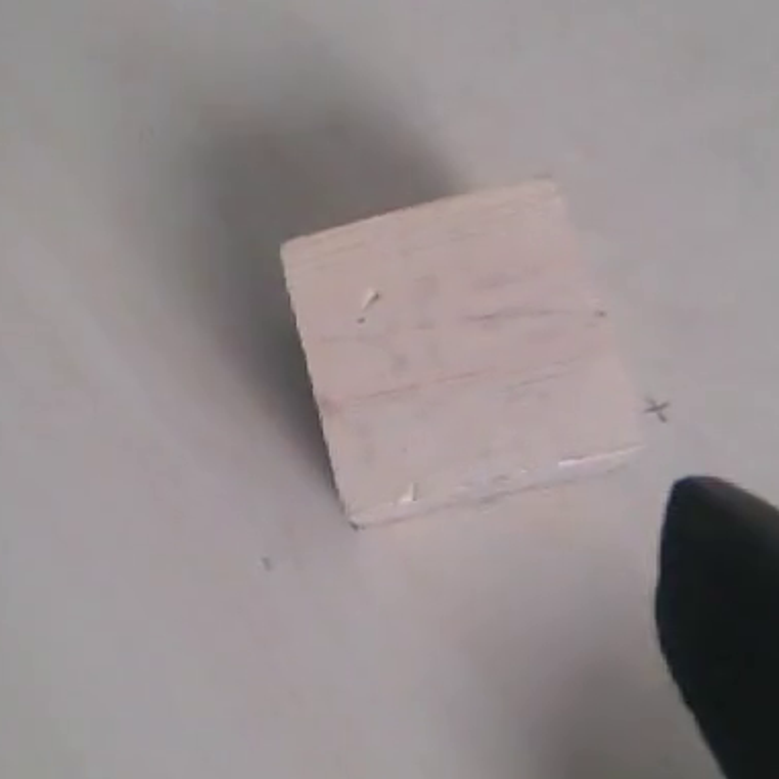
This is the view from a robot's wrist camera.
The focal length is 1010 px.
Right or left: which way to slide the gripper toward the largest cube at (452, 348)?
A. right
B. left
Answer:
A. right
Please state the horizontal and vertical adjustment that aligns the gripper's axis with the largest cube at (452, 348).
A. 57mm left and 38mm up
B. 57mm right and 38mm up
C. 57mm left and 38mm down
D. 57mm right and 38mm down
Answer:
D. 57mm right and 38mm down
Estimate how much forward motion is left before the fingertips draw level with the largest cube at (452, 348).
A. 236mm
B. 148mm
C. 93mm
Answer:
B. 148mm
